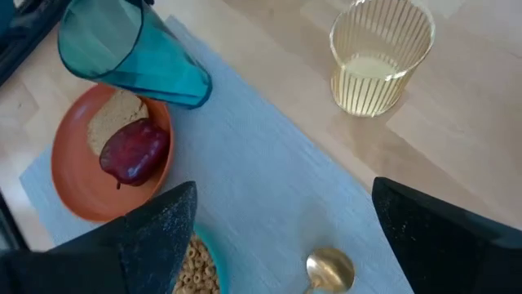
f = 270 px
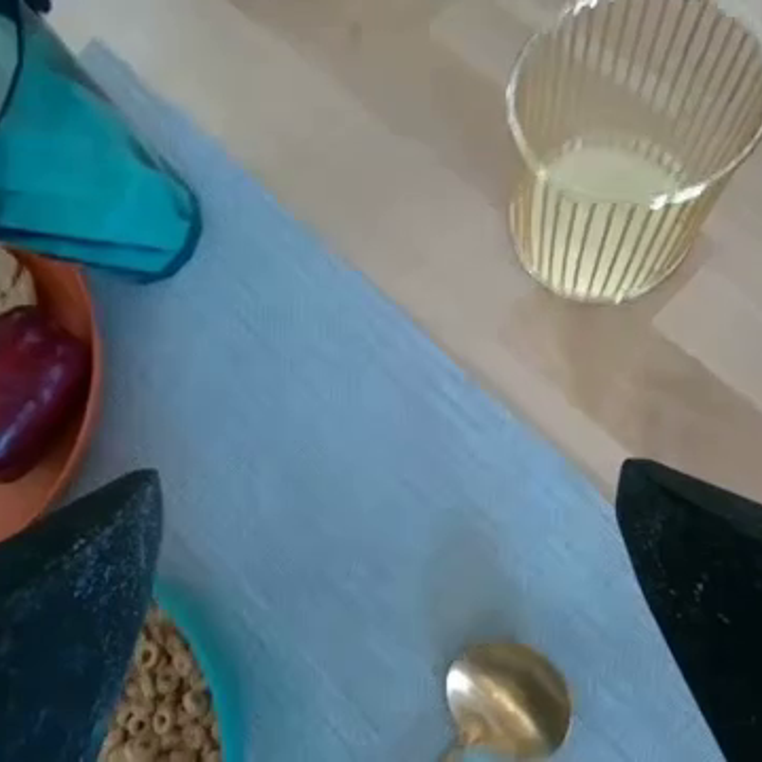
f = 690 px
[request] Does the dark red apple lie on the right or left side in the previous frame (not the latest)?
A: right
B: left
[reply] B
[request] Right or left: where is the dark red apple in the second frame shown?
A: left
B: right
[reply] A
